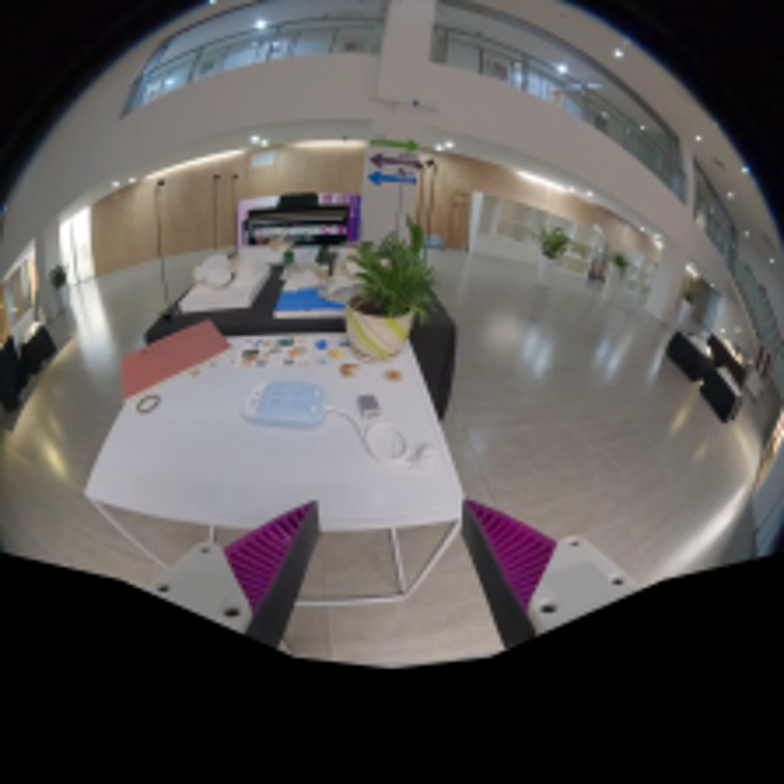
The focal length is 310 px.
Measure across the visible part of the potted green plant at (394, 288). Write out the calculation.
Actual size: about 17.3 cm
Endpoints: (362, 288), (432, 288)
Size in pixels = 432 - 362 = 70 px
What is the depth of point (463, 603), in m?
1.012
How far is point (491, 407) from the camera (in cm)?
199.1
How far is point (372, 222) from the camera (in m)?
3.373
